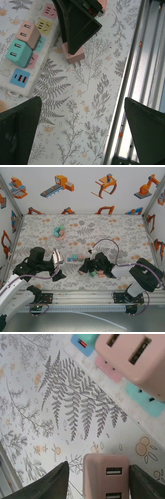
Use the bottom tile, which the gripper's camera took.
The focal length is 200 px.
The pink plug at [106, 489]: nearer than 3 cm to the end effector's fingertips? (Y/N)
Y
